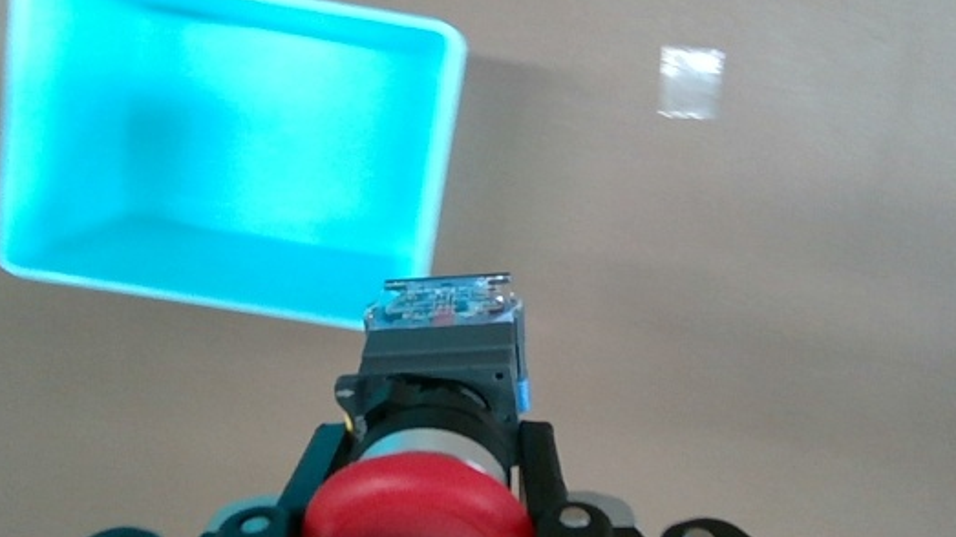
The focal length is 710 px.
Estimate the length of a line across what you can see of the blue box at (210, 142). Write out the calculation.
Physical size ≈ 14.5 cm
Opposite edges: (4, 108), (442, 181)
Size in pixels = √((442 − 4)² + (181 − 108)²) = 444 px
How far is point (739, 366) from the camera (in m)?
0.329
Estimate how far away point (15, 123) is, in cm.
23.2
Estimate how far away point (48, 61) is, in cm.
24.1
